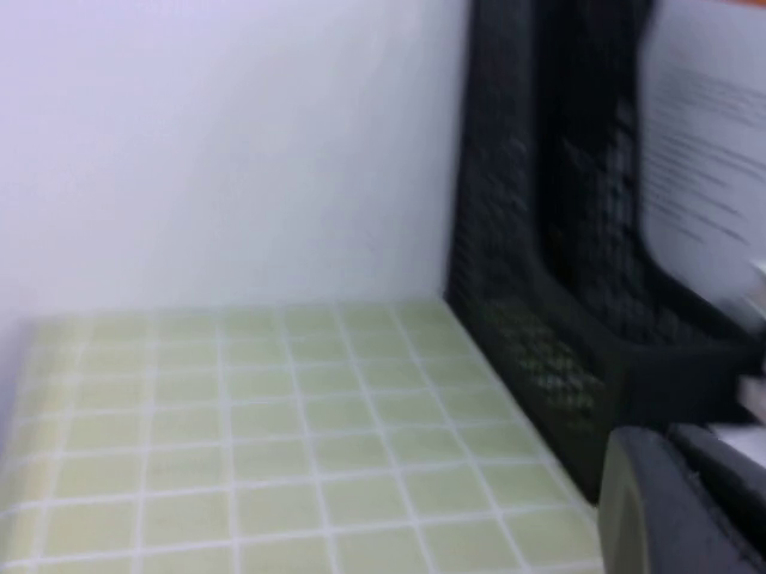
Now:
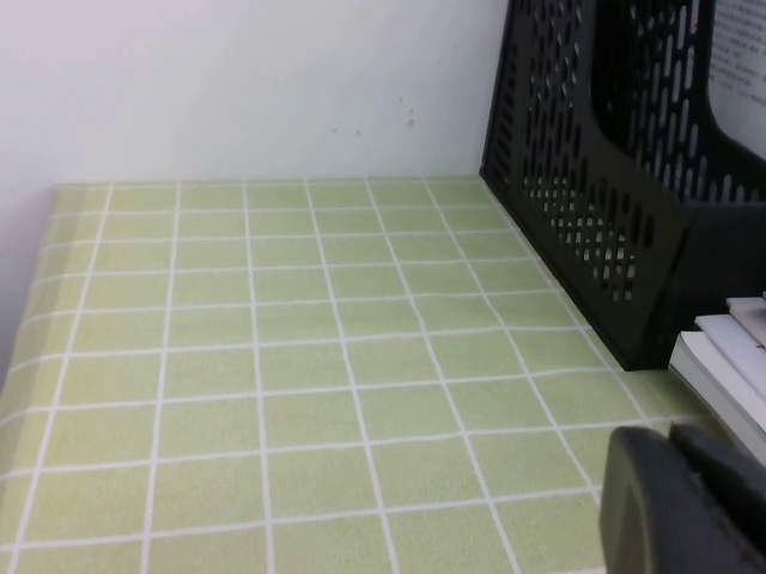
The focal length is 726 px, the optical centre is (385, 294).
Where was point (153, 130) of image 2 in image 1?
[131, 265]
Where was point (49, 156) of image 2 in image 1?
[28, 291]
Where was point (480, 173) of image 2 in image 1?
[443, 297]
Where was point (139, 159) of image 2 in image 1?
[116, 291]
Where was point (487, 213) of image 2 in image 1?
[452, 338]
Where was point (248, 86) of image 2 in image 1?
[223, 223]
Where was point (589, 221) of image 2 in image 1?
[547, 356]
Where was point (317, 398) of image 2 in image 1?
[293, 544]
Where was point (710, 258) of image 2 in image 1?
[658, 401]
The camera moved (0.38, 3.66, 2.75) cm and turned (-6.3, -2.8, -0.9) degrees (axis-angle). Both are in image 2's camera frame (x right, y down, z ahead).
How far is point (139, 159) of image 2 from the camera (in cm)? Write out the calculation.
Same point in image 1: (116, 291)
Lens distortion: small
Corrected for the turn = (116, 291) rotated by (6.3, 2.8, 0.9) degrees = (155, 208)
Parallax in y = 208 - 159 = 49 px
Pixels from centre = 208 - 294 = -86 px
Depth = (focal length * move down - pixels from centre * move ahead) / parallax = (726 * 3.66 - (-86) * 2.75) / 49 = (2657.16 - (-236.5)) / 49 = 2893.66 / 49 = 59.1 cm
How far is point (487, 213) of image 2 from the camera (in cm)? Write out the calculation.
Same point in image 1: (452, 338)
Lens distortion: small
Corrected for the turn = (452, 338) rotated by (6.3, 2.8, 0.9) degrees = (488, 259)
Parallax in y = 259 - 213 = 46 px
Pixels from centre = 259 - 294 = -35 px
Depth = (focal length * move down - pixels from centre * move ahead) / parallax = (726 * 3.66 - (-35) * 2.75) / 46 = (2657.16 - (-96.25)) / 46 = 2753.41 / 46 = 59.9 cm
